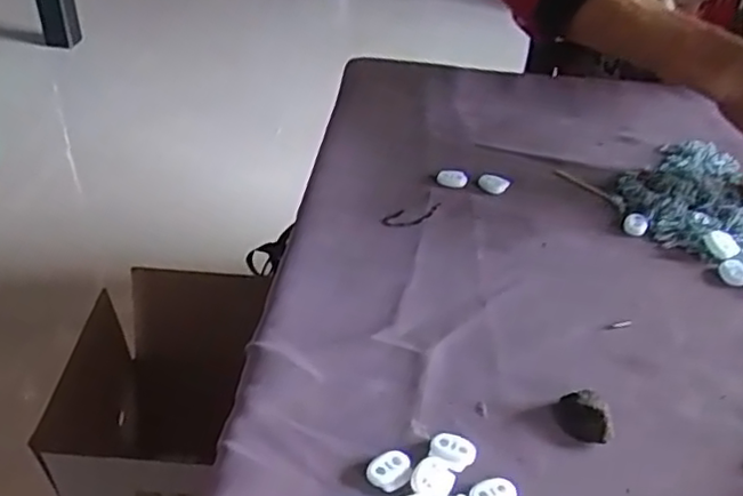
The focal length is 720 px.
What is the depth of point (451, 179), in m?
0.558
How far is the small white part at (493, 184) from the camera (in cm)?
55.7
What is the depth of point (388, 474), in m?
0.350
